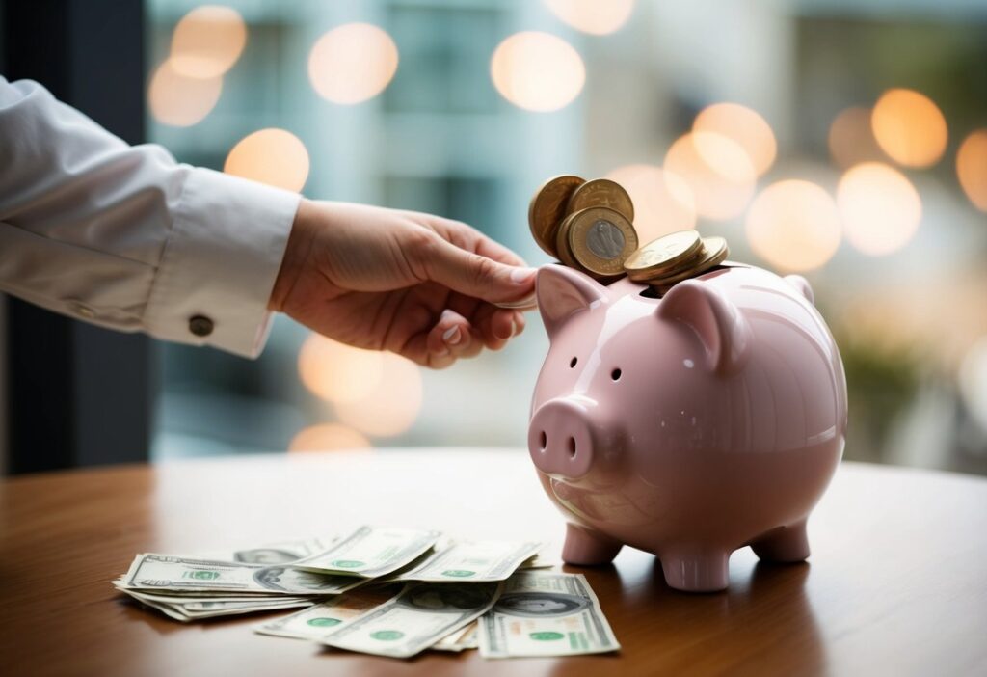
(1) I need the width of the piggy bank seen at (685, 418).
Solution: about 13.2 cm
(2) What's the grasp width for the shirt cuff seen at (221, 262)?
Solution: about 6.2 cm
(3) Judging from the image, how far is the us dollar bill seen at (230, 577) from the shirt cuff seen at (221, 262)?
Solution: about 21.8 cm
(4) how far away is the us dollar bill seen at (230, 577) from the camera in this shot
Solution: about 65.5 cm
(5) depth of the piggy bank seen at (685, 418)
Solution: about 62.6 cm
